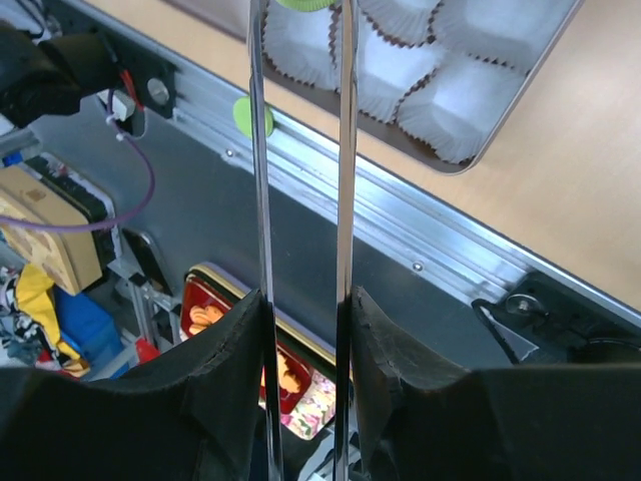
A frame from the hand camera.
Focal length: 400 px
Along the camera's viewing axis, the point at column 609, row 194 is 0.266 metres out.
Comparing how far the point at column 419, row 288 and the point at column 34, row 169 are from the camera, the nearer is the point at column 419, row 288.
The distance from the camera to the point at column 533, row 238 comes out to 0.314 metres.
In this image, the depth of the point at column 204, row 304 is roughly 0.611 metres.
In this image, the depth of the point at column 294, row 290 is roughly 0.532 metres.
